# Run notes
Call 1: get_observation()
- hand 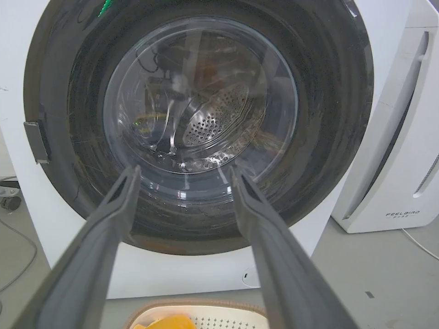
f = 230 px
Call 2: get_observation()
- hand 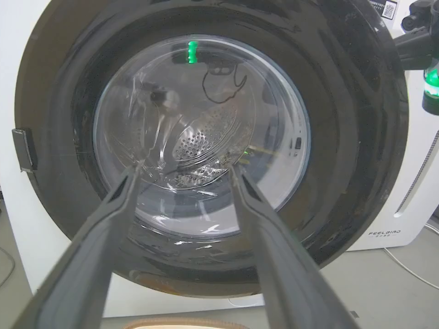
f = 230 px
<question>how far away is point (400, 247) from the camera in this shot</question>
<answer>38.5 inches</answer>
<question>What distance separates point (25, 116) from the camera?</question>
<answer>10.1 inches</answer>
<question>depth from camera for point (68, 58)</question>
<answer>9.7 inches</answer>
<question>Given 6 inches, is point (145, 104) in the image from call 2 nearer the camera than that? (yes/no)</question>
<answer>no</answer>
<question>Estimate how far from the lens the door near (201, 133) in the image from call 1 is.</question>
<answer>16.1 inches</answer>
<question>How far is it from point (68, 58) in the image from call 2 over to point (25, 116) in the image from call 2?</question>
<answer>3.8 inches</answer>
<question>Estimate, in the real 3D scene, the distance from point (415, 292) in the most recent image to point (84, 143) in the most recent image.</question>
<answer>42.0 inches</answer>
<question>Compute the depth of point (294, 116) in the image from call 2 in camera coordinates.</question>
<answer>15.6 inches</answer>
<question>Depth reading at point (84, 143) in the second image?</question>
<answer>12.4 inches</answer>
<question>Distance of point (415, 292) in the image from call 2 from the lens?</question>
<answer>30.7 inches</answer>
